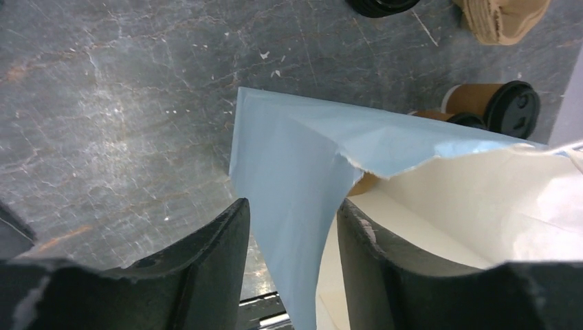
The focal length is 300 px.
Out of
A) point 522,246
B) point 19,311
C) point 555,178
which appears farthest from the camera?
point 522,246

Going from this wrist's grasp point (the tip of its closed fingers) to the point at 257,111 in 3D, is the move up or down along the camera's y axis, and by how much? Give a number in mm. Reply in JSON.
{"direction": "up", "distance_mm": 68}

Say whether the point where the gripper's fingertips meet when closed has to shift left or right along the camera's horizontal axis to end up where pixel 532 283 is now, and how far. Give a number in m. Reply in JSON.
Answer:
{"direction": "right", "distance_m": 0.027}

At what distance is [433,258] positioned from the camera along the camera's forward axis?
0.076 metres

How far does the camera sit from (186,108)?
327 mm

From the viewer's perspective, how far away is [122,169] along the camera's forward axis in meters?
0.325

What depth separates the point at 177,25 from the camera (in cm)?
29.6

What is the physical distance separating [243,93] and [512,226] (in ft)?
0.954

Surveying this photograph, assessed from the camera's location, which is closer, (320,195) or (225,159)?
(320,195)

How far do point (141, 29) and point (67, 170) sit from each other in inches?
6.44

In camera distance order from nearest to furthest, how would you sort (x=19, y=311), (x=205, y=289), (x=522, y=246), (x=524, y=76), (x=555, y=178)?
(x=19, y=311) → (x=205, y=289) → (x=555, y=178) → (x=522, y=246) → (x=524, y=76)

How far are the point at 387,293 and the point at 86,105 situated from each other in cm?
33.2

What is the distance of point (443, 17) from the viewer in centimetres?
40.8

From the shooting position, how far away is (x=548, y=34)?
1.631ft

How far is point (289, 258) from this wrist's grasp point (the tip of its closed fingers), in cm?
4.4

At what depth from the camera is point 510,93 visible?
1.222ft

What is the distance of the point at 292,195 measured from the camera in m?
0.179

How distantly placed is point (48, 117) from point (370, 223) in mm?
326

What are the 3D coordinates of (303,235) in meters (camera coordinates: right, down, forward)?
(0.004, 0.037, 0.159)

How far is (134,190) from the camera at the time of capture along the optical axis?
0.337 m

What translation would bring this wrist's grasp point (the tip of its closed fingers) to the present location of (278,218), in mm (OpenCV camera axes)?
(-10, 16, 48)

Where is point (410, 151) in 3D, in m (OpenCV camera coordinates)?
(0.049, -0.006, 0.128)

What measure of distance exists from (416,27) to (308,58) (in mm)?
164

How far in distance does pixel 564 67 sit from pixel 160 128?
2.273ft

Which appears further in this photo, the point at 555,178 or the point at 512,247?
the point at 512,247

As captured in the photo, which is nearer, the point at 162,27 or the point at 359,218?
the point at 359,218

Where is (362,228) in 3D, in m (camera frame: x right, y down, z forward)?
(0.022, 0.021, 0.101)
